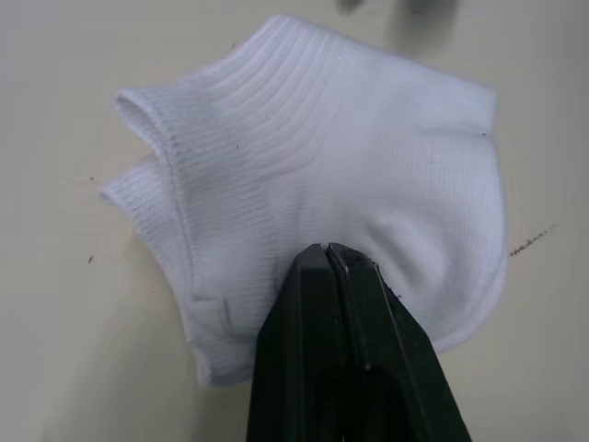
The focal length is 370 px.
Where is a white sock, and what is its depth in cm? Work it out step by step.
Position in the image: (314, 137)
Edges: (132, 218), (497, 162)
Apparent span = sqrt((497 - 132)^2 + (218 - 162)^2) = 369 px
Physical span ≈ 9.6 cm
Distance = focal length * physical span / apparent span = 370 * 9.6 / 369 = 9.6 cm
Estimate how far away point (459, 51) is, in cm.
15.1
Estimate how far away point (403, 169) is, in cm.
9.9
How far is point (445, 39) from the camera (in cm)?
15.5
